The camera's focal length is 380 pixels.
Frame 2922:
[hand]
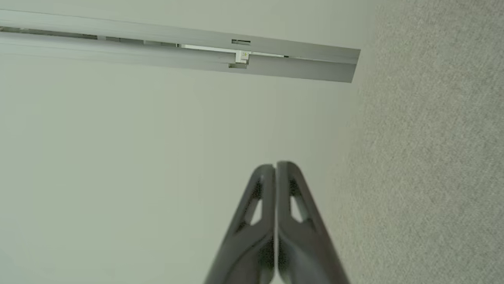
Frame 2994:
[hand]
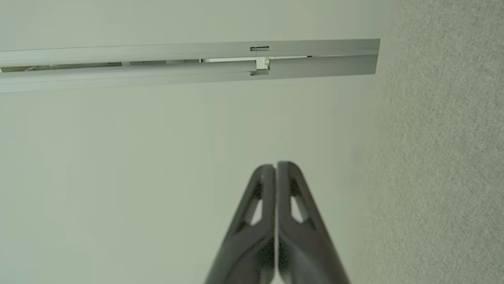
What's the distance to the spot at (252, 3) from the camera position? ~0.674 meters
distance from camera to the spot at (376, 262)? ~0.396 meters
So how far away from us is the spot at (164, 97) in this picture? ~0.788 meters
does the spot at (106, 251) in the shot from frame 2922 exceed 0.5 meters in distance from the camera yes
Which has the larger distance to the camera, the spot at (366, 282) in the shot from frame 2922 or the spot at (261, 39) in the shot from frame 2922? the spot at (261, 39) in the shot from frame 2922
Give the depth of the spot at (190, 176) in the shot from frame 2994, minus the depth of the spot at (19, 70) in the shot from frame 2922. 0.136 meters
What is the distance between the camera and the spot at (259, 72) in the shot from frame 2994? ~0.759 meters
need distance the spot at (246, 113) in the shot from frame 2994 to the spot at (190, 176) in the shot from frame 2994 ~0.213 meters
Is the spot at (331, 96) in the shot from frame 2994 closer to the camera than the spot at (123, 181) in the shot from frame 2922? yes
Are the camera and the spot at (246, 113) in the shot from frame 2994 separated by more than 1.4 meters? no
